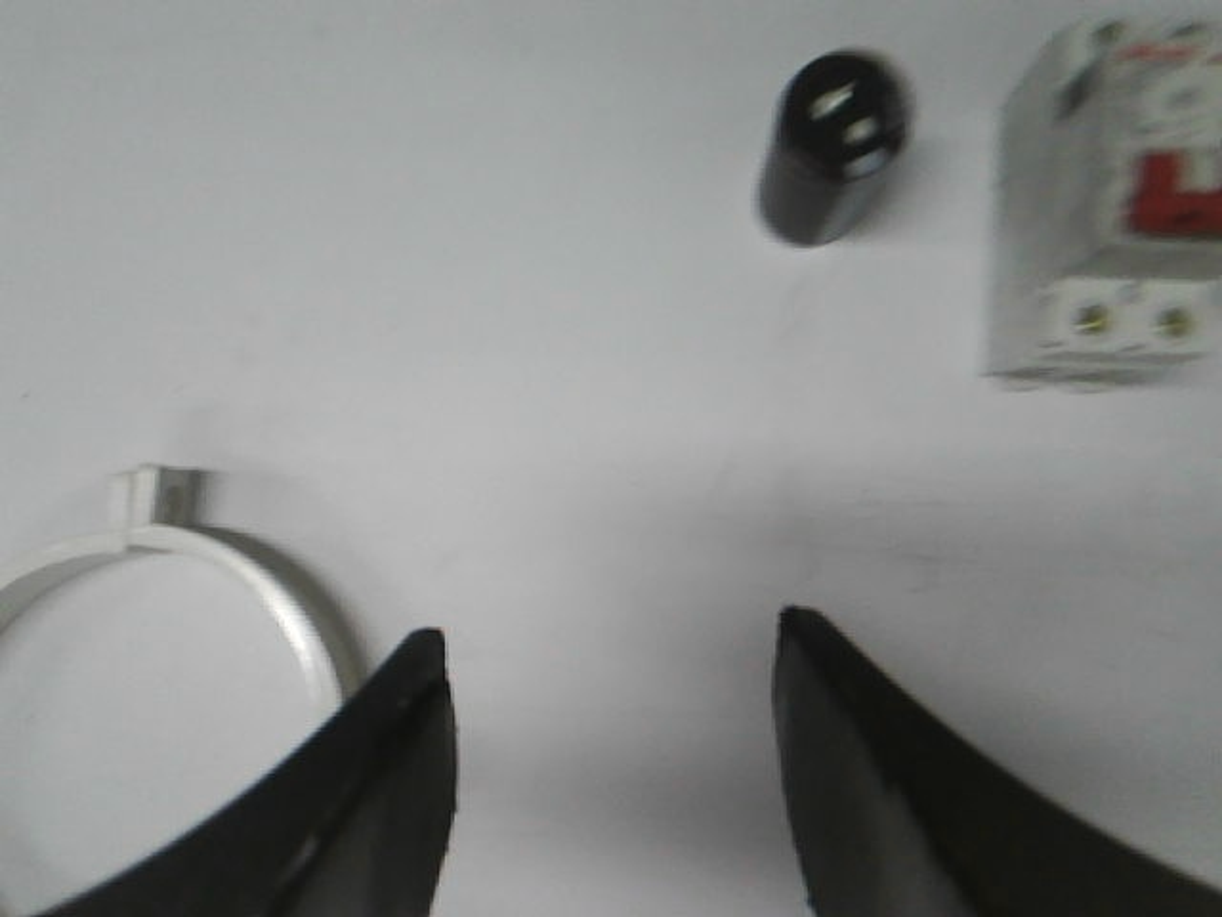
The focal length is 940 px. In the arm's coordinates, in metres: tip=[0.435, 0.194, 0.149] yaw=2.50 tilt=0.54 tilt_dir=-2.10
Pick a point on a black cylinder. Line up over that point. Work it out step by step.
Black cylinder: at (842, 115)
Spot straight below the gripper: (663, 646)
Error right in the picture: about 0.046 m
Error up in the picture: about 0.118 m
Picture right, in the arm's axes = (cos(yaw), sin(yaw)) = (cos(2.50), sin(2.50)) = (-0.801, 0.598)
Picture up, in the arm's axes = (-sin(yaw), cos(yaw)) = (-0.598, -0.801)
Move = error right * picture right + error up * picture up = 0.046 * (-0.801, 0.598) + 0.118 * (-0.598, -0.801) = (-0.107, -0.067) m
New position = tip + move = (0.435, 0.194) + (-0.107, -0.067) = (0.328, 0.127) m
Length of the move = sqrt((-0.107)^2 + (-0.067)^2) = 0.126 m
Lined up before moving (within 0.02 m)? 0.126 >= 0.02, so no
